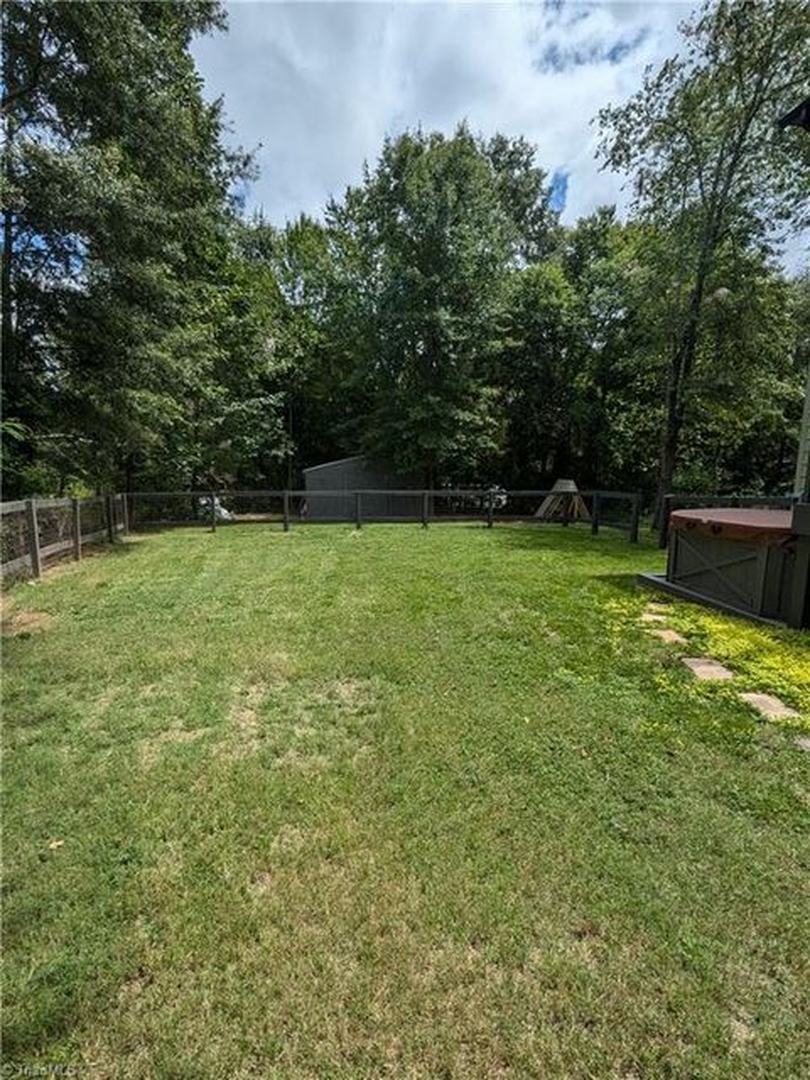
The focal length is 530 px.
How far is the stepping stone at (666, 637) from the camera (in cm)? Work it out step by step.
Endpoints: (653, 636), (683, 637)
Physical size ≈ 25.8 cm
Apparent size = √((683 - 653)² + (637 - 636)²) = 30 px
Depth = focal length × physical size / apparent size = 530 × 25.8 / 30 = 455.8 cm
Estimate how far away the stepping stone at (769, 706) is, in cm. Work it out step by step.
Endpoints: (739, 694), (799, 716)
Physical size ≈ 39.7 cm
Apparent size = √((799 - 739)² + (716 - 694)²) = 64 px
Depth = focal length × physical size / apparent size = 530 × 39.7 / 64 = 328.8 cm
